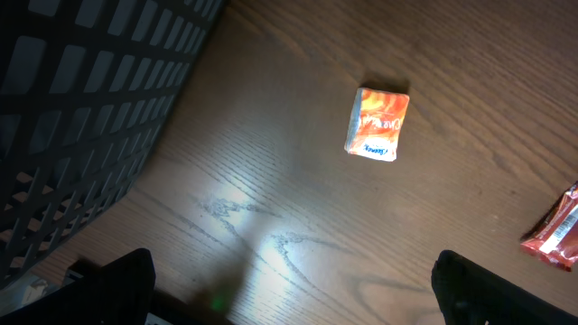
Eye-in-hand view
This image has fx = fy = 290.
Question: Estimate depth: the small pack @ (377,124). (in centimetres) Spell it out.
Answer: thirty-two centimetres

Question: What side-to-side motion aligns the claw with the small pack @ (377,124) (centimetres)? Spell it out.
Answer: right by nine centimetres

